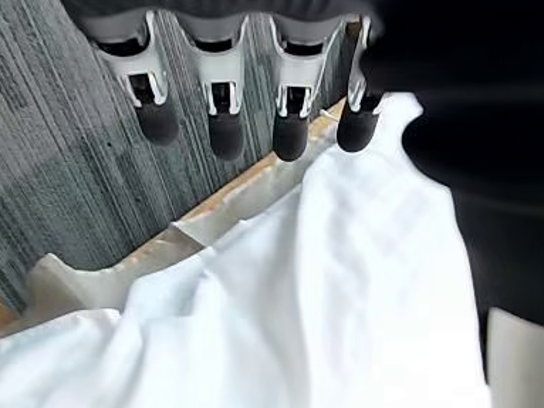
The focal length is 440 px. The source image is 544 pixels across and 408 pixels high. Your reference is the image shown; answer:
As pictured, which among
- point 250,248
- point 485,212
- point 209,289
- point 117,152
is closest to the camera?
point 485,212

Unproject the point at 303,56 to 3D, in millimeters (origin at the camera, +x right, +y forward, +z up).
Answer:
(9, 140, 45)

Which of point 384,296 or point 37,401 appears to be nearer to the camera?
point 37,401

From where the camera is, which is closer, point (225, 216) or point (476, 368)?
point (476, 368)

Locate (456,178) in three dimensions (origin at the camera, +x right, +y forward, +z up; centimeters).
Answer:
(2.5, 6.1, 0.3)

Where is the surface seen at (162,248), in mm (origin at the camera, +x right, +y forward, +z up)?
(-123, 491, -50)

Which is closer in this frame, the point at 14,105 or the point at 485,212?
the point at 485,212

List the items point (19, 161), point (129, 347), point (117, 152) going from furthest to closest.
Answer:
point (117, 152)
point (19, 161)
point (129, 347)

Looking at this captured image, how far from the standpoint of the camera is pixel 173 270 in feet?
1.254

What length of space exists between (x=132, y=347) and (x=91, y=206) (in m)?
0.477

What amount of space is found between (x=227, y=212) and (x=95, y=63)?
32.9cm

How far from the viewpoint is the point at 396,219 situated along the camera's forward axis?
428mm

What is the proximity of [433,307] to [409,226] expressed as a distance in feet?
0.266

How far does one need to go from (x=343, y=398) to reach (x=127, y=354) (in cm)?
15.4

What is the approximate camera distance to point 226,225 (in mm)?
533

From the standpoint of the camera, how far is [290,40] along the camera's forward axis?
12.8 centimetres

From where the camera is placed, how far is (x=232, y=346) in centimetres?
31.8

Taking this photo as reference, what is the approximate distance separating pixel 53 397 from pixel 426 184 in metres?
0.384

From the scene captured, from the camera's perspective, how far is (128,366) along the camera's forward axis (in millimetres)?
295

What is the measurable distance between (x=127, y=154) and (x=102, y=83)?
120 mm

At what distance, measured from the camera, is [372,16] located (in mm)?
64

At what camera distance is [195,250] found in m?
0.484

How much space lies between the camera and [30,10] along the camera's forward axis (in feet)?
1.961
